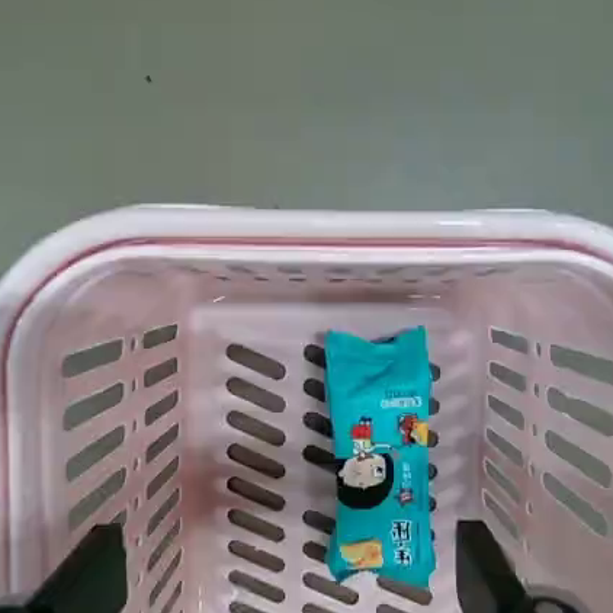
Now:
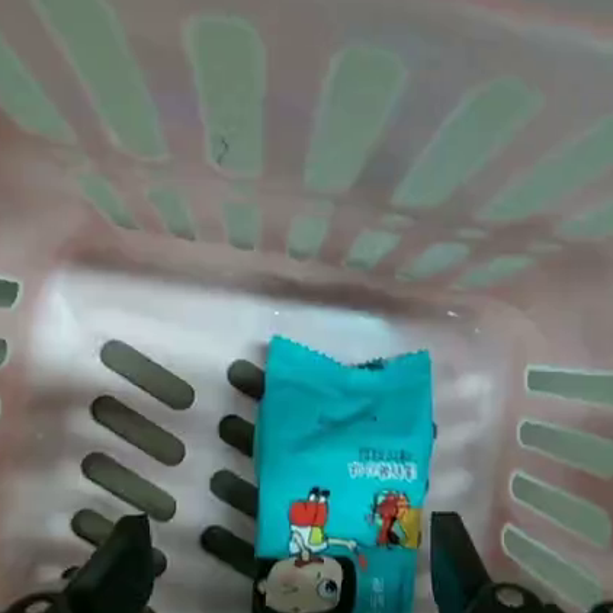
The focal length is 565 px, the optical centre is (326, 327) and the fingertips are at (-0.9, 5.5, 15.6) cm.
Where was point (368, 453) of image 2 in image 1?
[391, 394]
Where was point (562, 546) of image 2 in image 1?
[510, 435]
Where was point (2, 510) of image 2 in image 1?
[189, 450]
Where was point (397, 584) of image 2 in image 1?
[417, 465]
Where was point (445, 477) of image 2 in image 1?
[449, 398]
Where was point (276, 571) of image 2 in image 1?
[347, 464]
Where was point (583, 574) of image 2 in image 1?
[518, 449]
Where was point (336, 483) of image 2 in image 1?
[375, 413]
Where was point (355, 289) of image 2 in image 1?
[373, 291]
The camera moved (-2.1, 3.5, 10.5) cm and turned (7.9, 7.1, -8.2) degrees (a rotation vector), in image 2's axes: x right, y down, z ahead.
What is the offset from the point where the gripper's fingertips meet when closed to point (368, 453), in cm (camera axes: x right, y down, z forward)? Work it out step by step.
In image 1: (391, 394)
Lens distortion: small
Corrected for the turn = (391, 394) rotated by (-7.9, -7.1, 8.2) degrees = (306, 478)
Disparity in x = 306 - 368 = -62 px
Pixels from centre = 306 - 326 = -20 px
Depth = (focal length * move right - pixels from centre * move ahead) / disparity = (565 * (-2.1) - (-20) * 10.5) / (-62) = (-1186.5 - (-210)) / (-62) = -976.5 / (-62) = 15.8 cm
Right of the camera = (x - centre x) * depth / focal length = (368 - 326) * 15.8 / 565 = 1.2 cm
Down from the camera = (y - centre y) * depth / focal length = (453 - 327) * 15.8 / 565 = 3.5 cm
Offset = (right, down, depth) - fingertips = (1.2, 3.5, 15.8) - (-0.9, 5.5, 15.6) = (2.1, -2.0, 0.2) cm
Between the fingers? no
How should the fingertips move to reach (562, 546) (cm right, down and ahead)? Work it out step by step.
In image 1: (510, 435)
Lens distortion: small
Corrected for the turn = (510, 435) rotated by (-7.9, -7.1, 8.2) degrees = (418, 534)
Disparity in x = 418 - 562 = -144 px
Pixels from centre = 418 - 326 = 92 px
Depth = (focal length * move right - pixels from centre * move ahead) / disparity = (565 * (-2.1) - 92 * 10.5) / (-144) = (-1186.5 - 966) / (-144) = -2152.5 / (-144) = 14.9 cm
Right of the camera ≈ 6.4 cm
Down from the camera ≈ 5.9 cm
Offset = (right, down, depth) - fingertips = (6.4, 5.9, 14.9) - (-0.9, 5.5, 15.6) = (7.3, 0.4, -0.7) cm
Between the fingers? no
